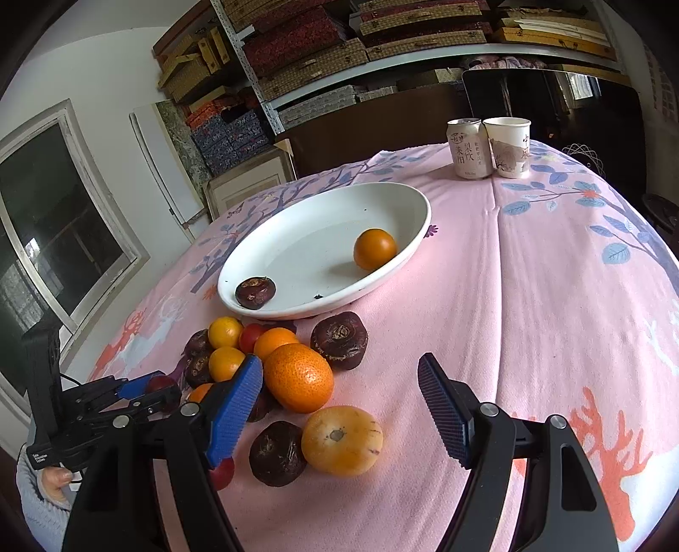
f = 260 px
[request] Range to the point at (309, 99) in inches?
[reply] 40.5 inches
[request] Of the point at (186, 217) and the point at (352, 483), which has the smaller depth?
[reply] The point at (352, 483)
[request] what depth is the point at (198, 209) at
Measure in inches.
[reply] 55.5 inches
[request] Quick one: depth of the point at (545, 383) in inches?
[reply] 4.4 inches
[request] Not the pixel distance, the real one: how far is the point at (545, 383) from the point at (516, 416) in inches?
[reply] 1.1 inches
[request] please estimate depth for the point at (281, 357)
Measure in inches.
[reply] 5.9 inches
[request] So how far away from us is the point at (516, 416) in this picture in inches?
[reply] 4.2 inches
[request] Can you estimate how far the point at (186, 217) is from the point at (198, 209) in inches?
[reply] 4.4 inches
